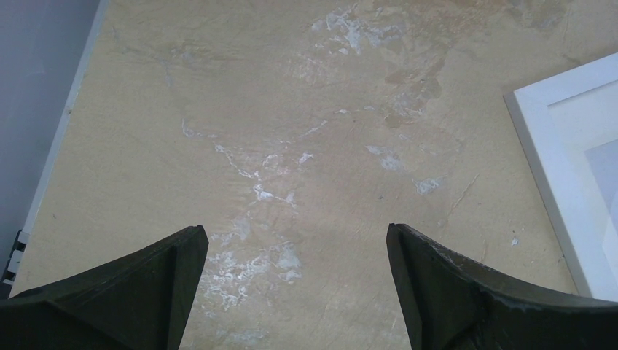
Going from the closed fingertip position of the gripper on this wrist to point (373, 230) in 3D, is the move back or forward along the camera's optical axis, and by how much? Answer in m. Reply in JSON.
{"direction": "forward", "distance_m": 0.120}

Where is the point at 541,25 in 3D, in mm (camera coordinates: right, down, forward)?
(195, -131, 265)

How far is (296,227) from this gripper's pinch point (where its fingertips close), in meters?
0.12

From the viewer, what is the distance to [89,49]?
295 millimetres

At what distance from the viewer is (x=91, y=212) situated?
11.03 inches

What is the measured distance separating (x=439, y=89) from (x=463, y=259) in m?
0.20

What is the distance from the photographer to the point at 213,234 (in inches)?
10.80

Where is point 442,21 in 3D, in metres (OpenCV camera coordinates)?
(0.112, -0.135, 0.269)

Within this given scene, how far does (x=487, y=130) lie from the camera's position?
0.27 metres

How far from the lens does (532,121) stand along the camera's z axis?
0.26m

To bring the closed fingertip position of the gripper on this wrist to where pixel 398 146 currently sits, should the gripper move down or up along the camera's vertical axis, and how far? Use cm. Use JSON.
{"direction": "up", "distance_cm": 5.2}

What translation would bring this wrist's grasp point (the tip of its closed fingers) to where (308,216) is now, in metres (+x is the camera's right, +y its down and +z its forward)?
(0.003, 0.008, 0.123)

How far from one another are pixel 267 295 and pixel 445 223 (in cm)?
16.5

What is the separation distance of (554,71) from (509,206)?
122 millimetres

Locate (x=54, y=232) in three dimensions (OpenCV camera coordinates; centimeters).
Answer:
(-23.6, 4.9, 28.2)

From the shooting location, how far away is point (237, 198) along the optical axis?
27.4 centimetres

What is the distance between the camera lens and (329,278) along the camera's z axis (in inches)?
10.59

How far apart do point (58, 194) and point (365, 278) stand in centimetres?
28.6

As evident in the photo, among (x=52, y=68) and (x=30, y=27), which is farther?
(x=52, y=68)

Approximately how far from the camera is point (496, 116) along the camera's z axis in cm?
26.5

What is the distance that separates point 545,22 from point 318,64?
197 millimetres

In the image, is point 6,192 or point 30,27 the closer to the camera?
point 30,27

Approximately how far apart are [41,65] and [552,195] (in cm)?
44.9

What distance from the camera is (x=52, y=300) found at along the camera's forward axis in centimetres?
6.2
